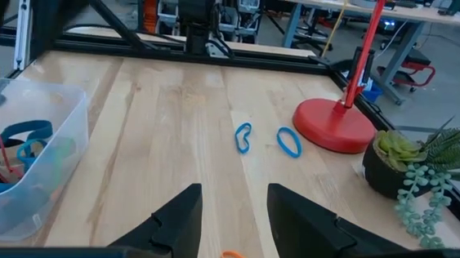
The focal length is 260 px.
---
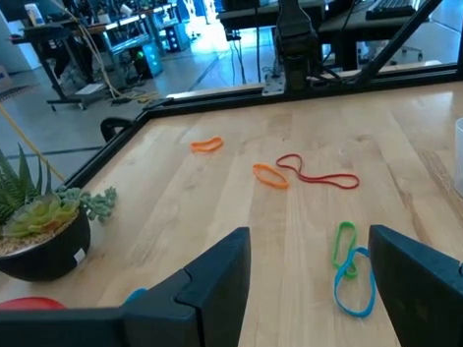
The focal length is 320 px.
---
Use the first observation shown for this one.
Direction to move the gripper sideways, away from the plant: left.
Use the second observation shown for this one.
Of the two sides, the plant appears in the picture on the left.
